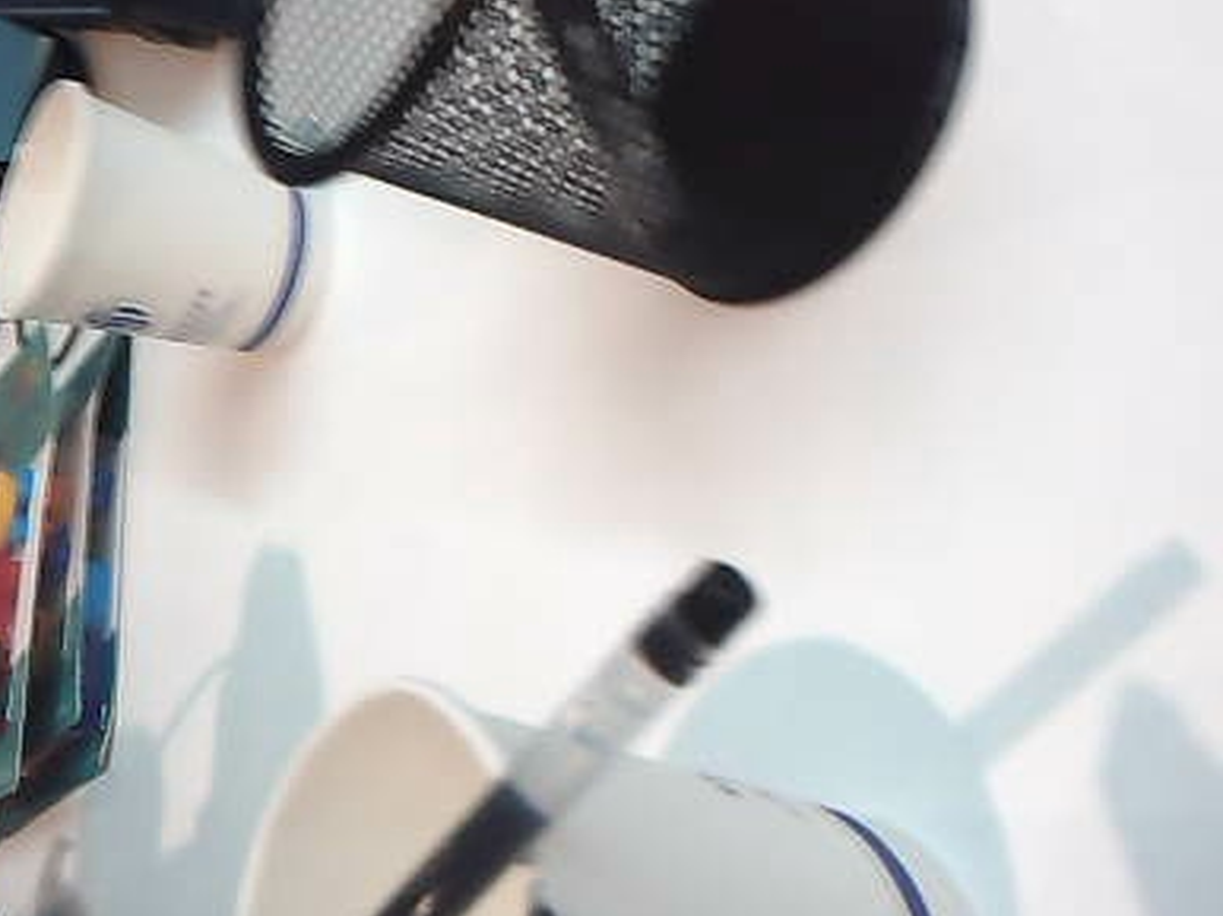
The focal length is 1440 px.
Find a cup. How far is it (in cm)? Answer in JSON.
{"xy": [131, 229], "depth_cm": 39.8}
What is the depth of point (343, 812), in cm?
20.9
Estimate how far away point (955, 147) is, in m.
0.243
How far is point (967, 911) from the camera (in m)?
0.205
